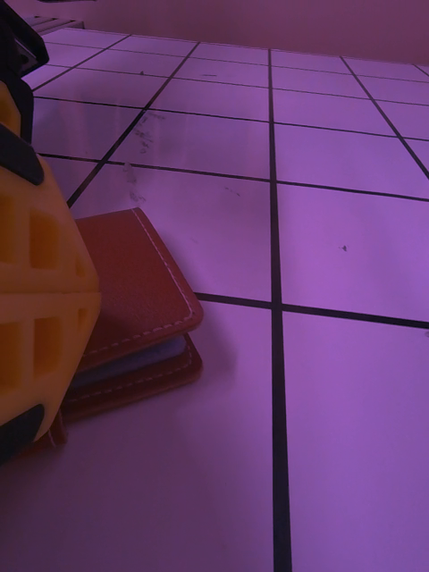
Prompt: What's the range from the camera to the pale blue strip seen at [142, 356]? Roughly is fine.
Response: ~10 cm

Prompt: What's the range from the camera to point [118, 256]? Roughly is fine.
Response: ~11 cm

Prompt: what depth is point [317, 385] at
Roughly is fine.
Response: ~11 cm

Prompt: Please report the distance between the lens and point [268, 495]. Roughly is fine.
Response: ~8 cm

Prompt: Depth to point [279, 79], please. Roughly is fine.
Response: ~38 cm

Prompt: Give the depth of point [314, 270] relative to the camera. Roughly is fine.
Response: ~15 cm

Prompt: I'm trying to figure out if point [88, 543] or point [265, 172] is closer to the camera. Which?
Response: Point [88, 543]

